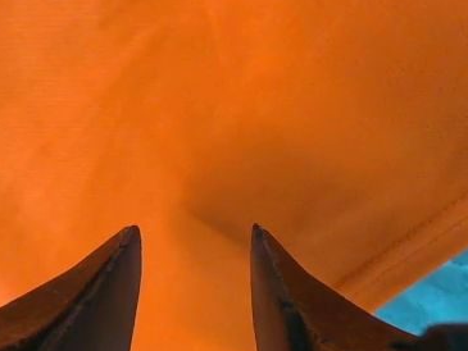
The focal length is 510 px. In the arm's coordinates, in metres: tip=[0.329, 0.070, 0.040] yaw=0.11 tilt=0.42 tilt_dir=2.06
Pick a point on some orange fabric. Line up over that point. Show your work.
Orange fabric: at (353, 63)
Going straight down, the gripper lands at: (209, 193)
Offset right in the picture ≈ 0.042 m
Offset up in the picture ≈ 0.047 m
Picture right, in the arm's axes = (cos(yaw), sin(yaw)) = (cos(0.11), sin(0.11)) = (0.994, 0.110)
Picture up, in the arm's axes = (-sin(yaw), cos(yaw)) = (-0.110, 0.994)
Move = offset right × picture right + offset up × picture up = 0.042 × (0.994, 0.110) + 0.047 × (-0.110, 0.994) = (0.037, 0.051) m
Target = tip + move = (0.329, 0.070) + (0.037, 0.051) = (0.366, 0.121) m
Length of the move = √(0.037² + 0.051²) = 0.063 m
Lined up already (within 0.02 m)? 0.063 ≥ 0.02, so no
